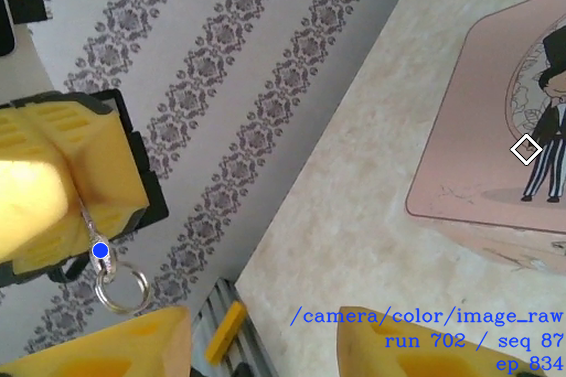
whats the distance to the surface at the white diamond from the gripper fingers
9.1 in

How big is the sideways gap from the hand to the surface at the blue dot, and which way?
1.9 in to the left

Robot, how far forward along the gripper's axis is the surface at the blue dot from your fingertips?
1.5 in

